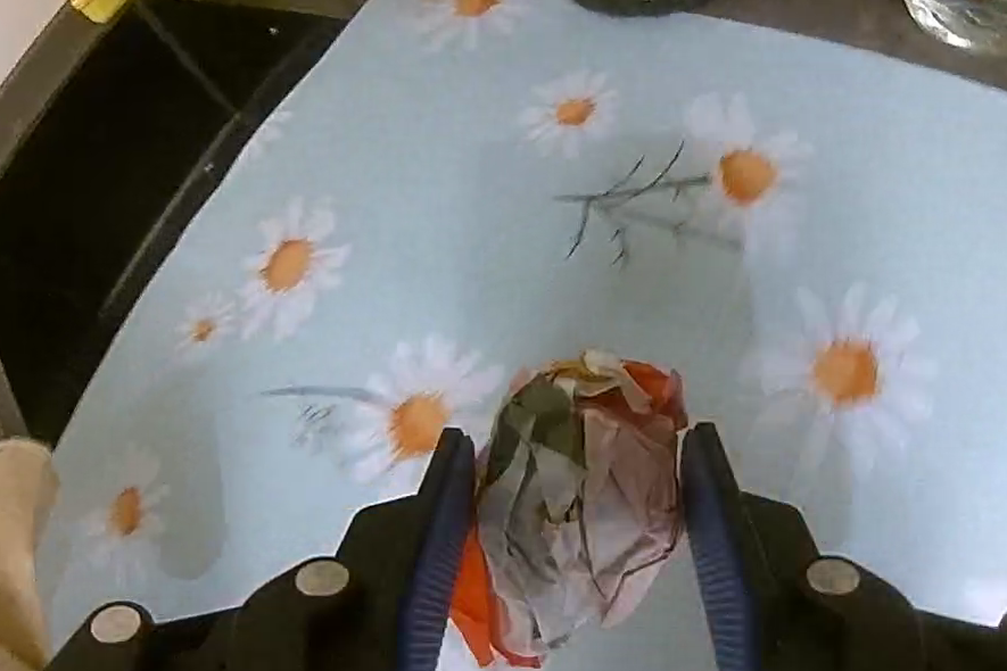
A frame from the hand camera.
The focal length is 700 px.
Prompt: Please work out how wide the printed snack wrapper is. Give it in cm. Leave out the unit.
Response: 3.3

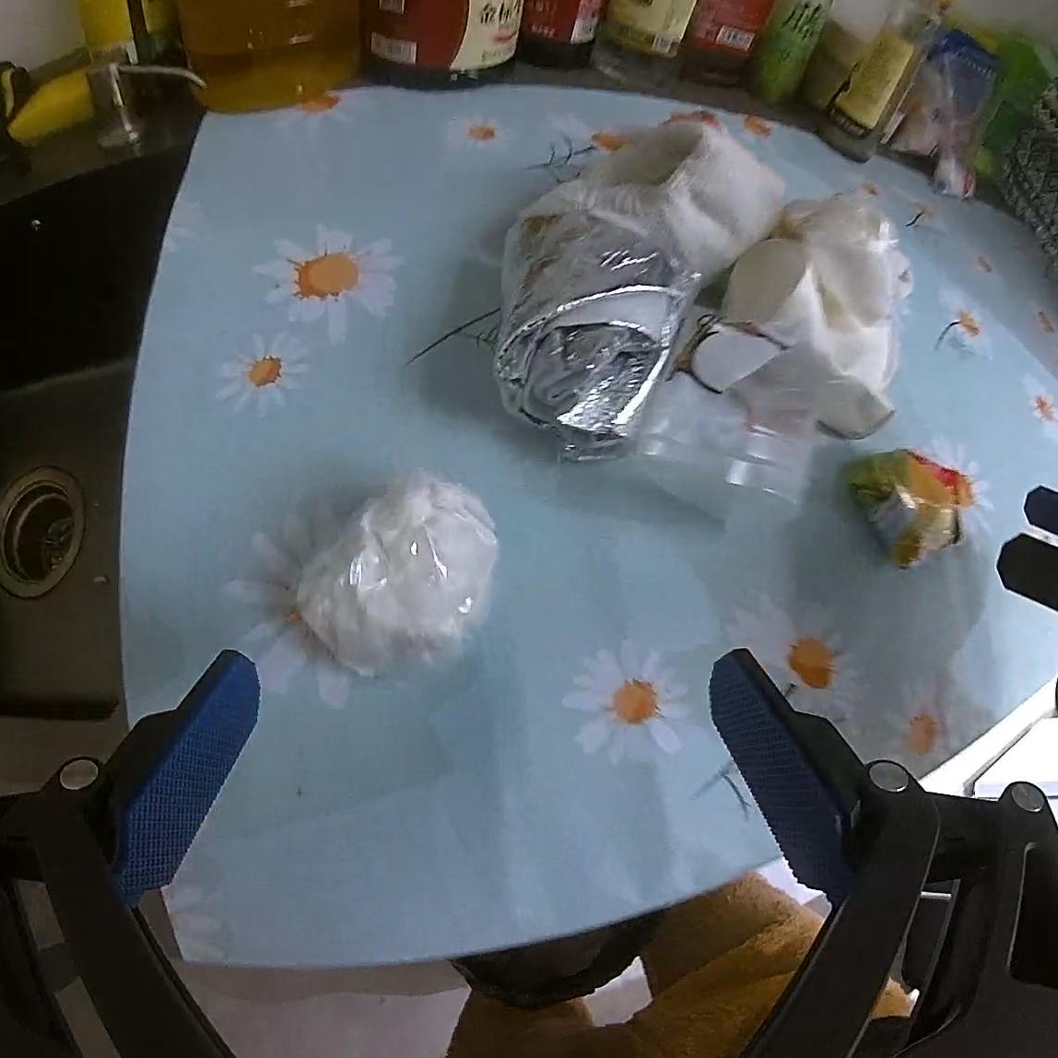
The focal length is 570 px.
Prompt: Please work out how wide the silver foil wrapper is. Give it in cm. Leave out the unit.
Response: 5.5

